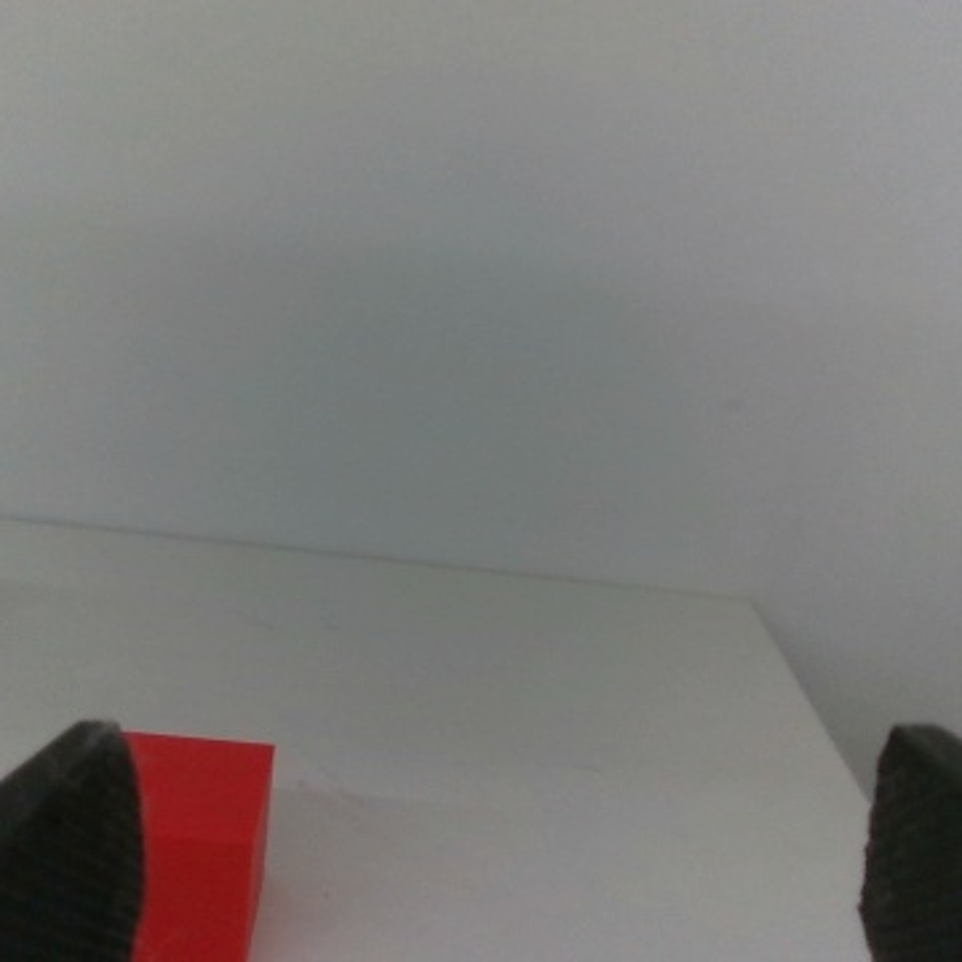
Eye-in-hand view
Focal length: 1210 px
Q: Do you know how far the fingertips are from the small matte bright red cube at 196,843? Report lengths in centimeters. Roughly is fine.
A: 25 centimetres.
